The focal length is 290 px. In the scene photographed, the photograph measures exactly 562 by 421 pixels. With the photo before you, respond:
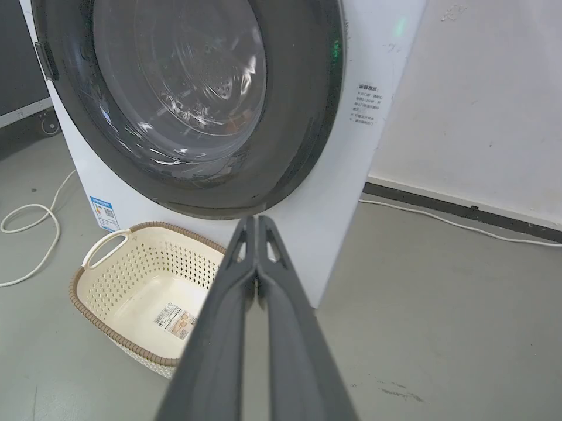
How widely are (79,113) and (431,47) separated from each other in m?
0.83

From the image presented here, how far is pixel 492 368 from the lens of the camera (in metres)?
0.62

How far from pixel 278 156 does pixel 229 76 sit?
152mm

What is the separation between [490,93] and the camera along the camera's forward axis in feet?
2.53

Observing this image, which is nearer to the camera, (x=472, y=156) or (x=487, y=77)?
(x=487, y=77)

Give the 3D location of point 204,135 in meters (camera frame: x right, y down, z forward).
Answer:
(-0.136, -0.134, 0.495)

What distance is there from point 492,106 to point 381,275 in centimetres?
52.7

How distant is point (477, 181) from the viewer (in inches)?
35.89

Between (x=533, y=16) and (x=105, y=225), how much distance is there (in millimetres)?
1144

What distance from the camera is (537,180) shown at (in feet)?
2.84

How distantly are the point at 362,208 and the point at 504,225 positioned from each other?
0.44 meters

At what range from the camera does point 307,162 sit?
0.38 meters

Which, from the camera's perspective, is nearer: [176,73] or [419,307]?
[176,73]

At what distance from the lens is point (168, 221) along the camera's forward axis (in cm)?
62.0

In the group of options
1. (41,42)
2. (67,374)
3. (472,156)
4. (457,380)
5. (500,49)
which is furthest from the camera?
(472,156)

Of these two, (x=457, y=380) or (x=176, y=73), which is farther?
(x=457, y=380)

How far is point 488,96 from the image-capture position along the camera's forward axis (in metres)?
0.78

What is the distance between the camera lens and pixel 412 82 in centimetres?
80.7

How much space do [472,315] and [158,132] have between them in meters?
0.81

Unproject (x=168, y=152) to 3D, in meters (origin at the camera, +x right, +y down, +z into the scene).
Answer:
(-0.206, -0.106, 0.505)

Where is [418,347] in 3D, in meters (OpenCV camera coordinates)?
(0.290, 0.293, 0.638)

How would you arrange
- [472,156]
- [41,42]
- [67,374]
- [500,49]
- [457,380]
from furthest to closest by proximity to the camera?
[472,156] → [500,49] → [457,380] → [67,374] → [41,42]

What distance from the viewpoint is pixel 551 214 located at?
917 mm
